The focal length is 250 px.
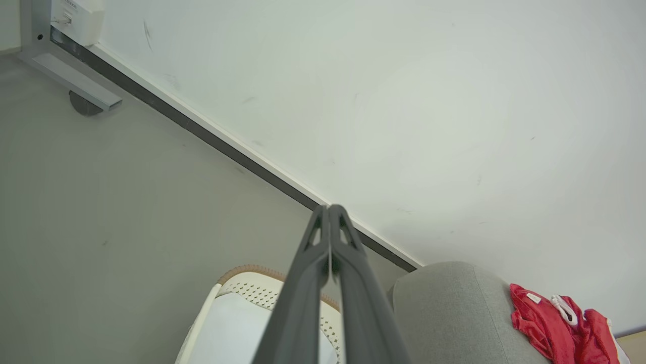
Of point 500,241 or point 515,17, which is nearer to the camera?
point 515,17

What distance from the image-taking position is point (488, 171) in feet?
2.248

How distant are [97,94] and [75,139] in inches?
4.12

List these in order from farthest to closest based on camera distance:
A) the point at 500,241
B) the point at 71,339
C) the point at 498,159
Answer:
the point at 500,241
the point at 498,159
the point at 71,339

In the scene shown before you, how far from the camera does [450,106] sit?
1.932ft

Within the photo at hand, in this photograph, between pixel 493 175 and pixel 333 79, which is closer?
pixel 333 79

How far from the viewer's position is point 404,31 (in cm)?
50.5

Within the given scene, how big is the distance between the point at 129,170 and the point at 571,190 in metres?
1.164

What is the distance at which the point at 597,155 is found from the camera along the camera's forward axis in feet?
2.029

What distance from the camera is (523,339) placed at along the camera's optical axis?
470 mm

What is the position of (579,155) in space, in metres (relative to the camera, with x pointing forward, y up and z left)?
(0.624, 0.099, -0.678)

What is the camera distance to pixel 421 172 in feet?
2.333

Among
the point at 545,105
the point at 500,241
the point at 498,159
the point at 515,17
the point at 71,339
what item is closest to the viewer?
the point at 71,339

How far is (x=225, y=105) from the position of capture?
2.123 feet

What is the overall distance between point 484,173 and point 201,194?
770 mm

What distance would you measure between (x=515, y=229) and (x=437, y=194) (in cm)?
31.8

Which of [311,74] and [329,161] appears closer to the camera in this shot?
[311,74]

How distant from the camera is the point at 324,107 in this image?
62.4cm

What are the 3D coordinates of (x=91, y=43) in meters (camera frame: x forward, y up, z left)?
(0.553, 0.360, 0.561)

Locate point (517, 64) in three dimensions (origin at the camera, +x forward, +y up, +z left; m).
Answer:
(0.518, 0.279, -0.420)

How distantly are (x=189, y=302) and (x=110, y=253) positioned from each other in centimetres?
16.5

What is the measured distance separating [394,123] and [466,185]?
11.74 inches

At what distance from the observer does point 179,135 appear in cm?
67.0
